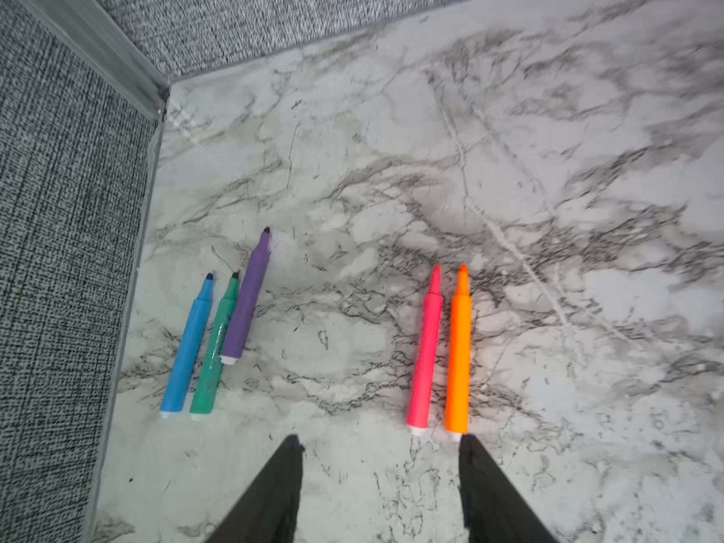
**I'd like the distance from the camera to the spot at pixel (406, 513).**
about 21.1 centimeters

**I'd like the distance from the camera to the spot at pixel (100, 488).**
about 27.3 centimeters

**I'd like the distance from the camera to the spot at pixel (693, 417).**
about 18.7 centimeters

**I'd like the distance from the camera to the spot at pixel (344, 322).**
about 26.4 centimeters

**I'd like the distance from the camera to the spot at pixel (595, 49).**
about 28.4 centimeters

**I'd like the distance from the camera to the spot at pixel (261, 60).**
about 39.1 centimeters

